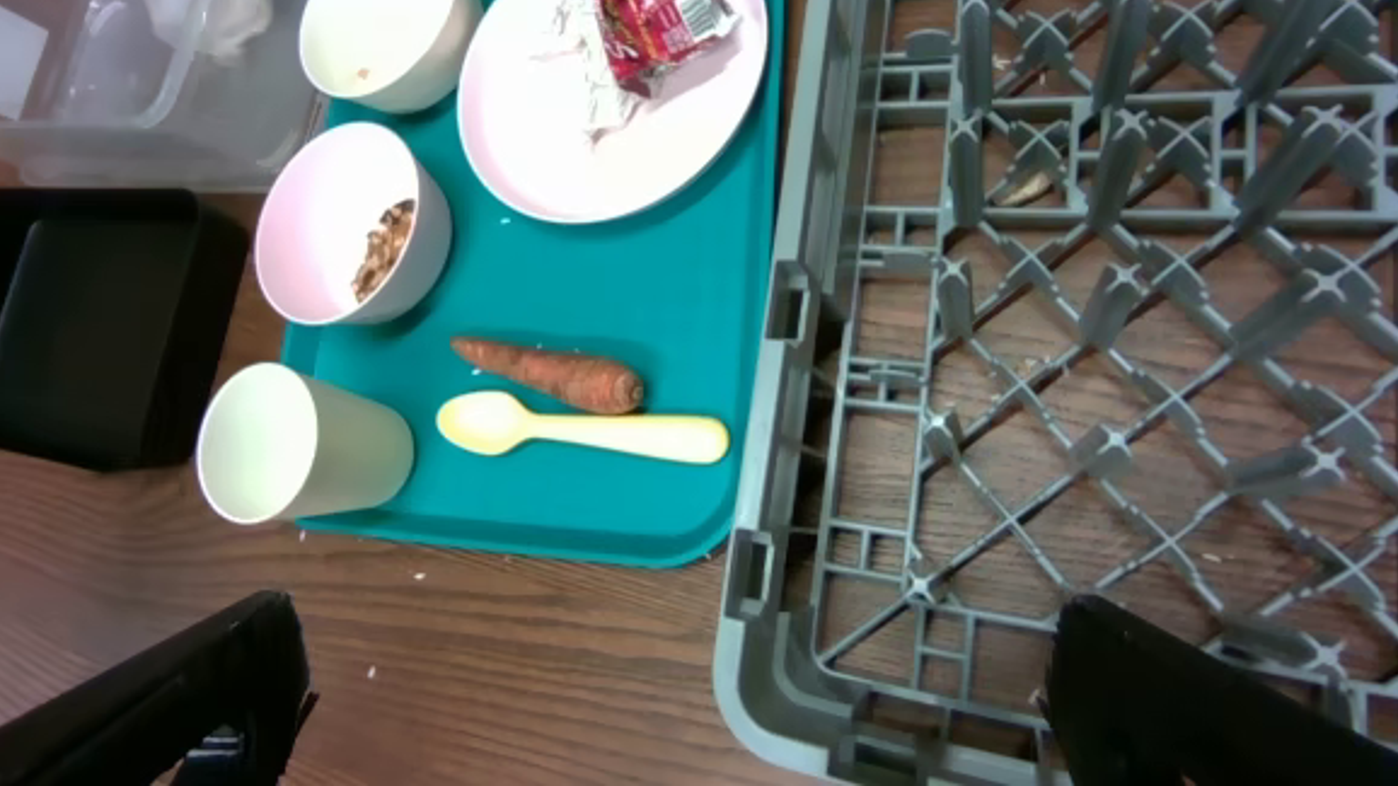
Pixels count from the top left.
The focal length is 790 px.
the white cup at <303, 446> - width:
0.07 m
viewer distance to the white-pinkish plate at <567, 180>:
0.44 m
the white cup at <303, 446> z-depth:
0.37 m
